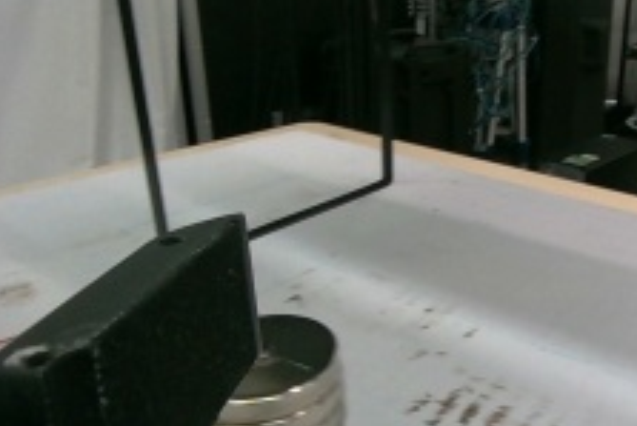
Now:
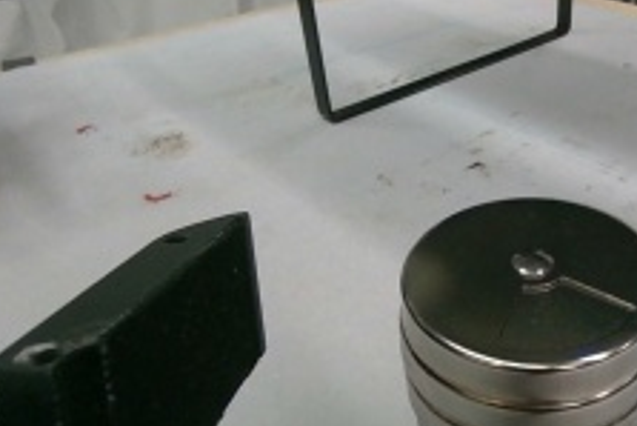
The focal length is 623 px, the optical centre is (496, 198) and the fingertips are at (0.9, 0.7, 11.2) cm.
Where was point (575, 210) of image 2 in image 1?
[300, 321]
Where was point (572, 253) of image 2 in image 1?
[284, 343]
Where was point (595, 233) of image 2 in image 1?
[300, 332]
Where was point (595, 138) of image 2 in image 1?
[396, 272]
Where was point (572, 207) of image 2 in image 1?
[301, 320]
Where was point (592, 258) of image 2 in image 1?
[294, 345]
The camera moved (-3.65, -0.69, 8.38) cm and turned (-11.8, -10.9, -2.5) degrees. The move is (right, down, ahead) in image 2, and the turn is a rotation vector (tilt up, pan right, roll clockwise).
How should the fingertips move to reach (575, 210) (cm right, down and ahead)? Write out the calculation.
In image 1: (300, 321)
Lens distortion: small
Without the rotation = (300, 321) rotated by (11.8, 10.9, 2.5) degrees = (425, 183)
Parallax in x = 425 - 575 = -150 px
Pixels from centre = 425 - 496 = -71 px
Depth = (focal length * move right - pixels from centre * move ahead) / parallax = (623 * (-3.65) - (-71) * 8.38) / (-150) = (-2273.95 - (-594.98)) / (-150) = -1678.97 / (-150) = 11.2 cm
Right of the camera = (x - centre x) * depth / focal length = (575 - 496) * 11.2 / 623 = 1.4 cm
Down from the camera = (y - centre y) * depth / focal length = (210 - 198) * 11.2 / 623 = 0.2 cm
From the fingertips = (right, down, depth) - fingertips = (1.4, 0.2, 11.2) - (0.9, 0.7, 11.2) = (0.5, -0.5, 0.0) cm
Between the fingers? yes
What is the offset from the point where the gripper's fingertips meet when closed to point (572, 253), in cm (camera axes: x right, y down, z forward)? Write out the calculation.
In image 1: (284, 343)
Lens distortion: small
Without the rotation = (284, 343) rotated by (11.8, 10.9, 2.5) degrees = (410, 202)
Parallax in x = 410 - 572 = -162 px
Pixels from centre = 410 - 496 = -86 px
Depth = (focal length * move right - pixels from centre * move ahead) / parallax = (623 * (-3.65) - (-86) * 8.38) / (-162) = (-2273.95 - (-720.68)) / (-162) = -1553.27 / (-162) = 9.6 cm
Right of the camera = (x - centre x) * depth / focal length = (572 - 496) * 9.6 / 623 = 1.2 cm
Down from the camera = (y - centre y) * depth / focal length = (253 - 198) * 9.6 / 623 = 0.8 cm
From the fingertips = (right, down, depth) - fingertips = (1.2, 0.8, 9.6) - (0.9, 0.7, 11.2) = (0.3, 0.1, -1.6) cm
Between the fingers? yes
